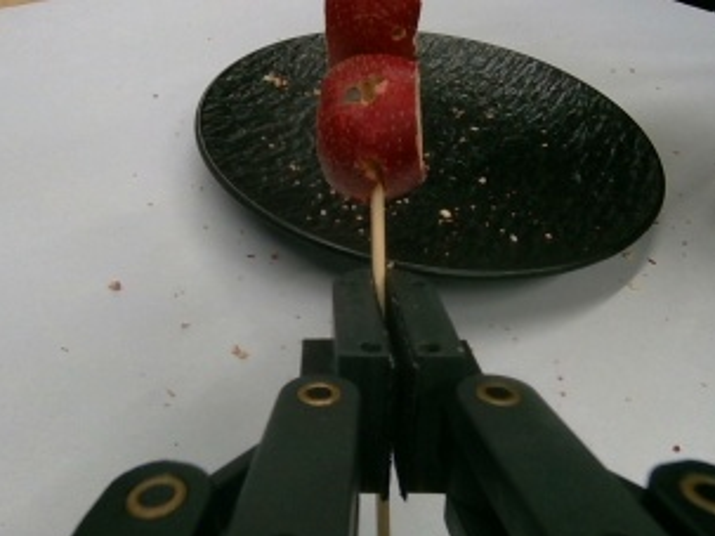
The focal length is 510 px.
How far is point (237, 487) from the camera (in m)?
0.07
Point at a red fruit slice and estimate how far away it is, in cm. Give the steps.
Location: (369, 131)
Edges: (364, 55), (372, 189)
Apparent span = √((372 - 364)² + (189 - 55)²) = 134 px
Real span ≈ 2.7 cm
Depth = focal length · real span / apparent span = 510 · 2.7 / 134 = 10.3 cm
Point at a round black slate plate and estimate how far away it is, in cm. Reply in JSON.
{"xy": [539, 194], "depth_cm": 22.1}
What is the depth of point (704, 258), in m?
0.22
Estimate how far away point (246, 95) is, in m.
0.25
